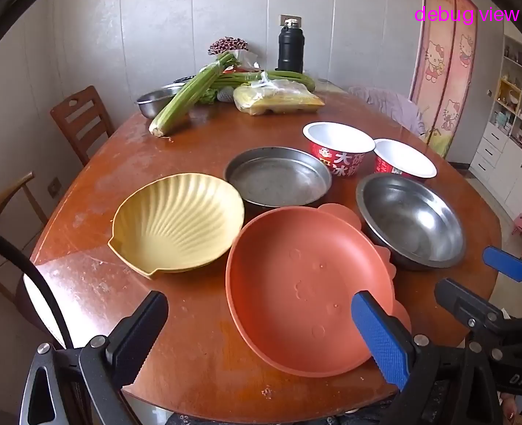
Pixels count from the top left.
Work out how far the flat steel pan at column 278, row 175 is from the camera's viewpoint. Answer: 31.1 cm.
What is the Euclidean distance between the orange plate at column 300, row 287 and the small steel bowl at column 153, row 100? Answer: 55.2 cm.
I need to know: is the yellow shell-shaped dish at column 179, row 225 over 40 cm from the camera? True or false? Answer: False.
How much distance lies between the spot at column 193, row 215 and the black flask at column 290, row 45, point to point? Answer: 78.4 cm.
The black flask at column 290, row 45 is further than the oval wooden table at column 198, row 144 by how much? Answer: 27.5 cm.
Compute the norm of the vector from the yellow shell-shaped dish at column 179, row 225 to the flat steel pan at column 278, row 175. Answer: 15.1 cm.
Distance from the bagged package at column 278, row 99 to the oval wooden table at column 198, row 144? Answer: 22.6 cm.
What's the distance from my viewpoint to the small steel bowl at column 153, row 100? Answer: 47.6 cm.
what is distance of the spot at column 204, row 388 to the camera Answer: 12.1 cm.
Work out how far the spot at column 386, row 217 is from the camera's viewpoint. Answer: 24.6 cm.
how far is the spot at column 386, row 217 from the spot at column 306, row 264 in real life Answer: 12.9 cm.
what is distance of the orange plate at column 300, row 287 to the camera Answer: 18.1 cm.
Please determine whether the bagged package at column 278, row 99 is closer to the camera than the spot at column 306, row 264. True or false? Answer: False.
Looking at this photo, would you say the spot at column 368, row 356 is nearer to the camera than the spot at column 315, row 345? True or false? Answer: True.
